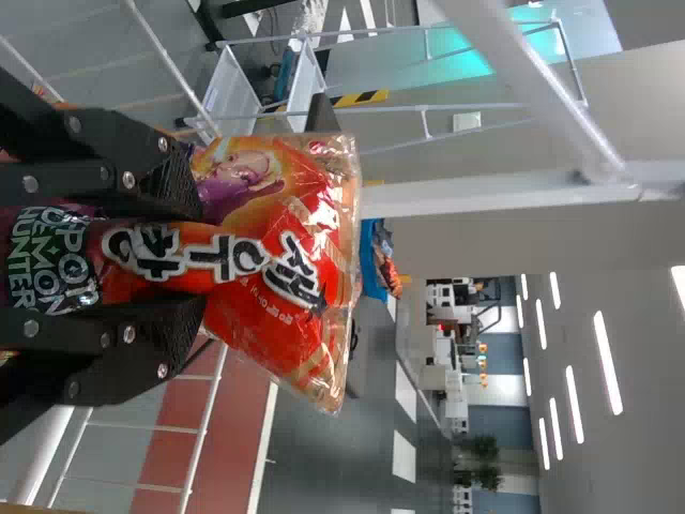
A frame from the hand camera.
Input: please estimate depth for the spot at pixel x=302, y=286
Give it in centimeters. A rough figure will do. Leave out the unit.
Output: 15
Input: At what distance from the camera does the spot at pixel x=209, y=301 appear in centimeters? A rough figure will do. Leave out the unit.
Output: 15
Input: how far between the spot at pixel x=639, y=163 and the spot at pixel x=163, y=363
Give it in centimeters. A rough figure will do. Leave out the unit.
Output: 24
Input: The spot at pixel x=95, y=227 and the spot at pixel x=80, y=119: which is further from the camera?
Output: spot at pixel x=95, y=227
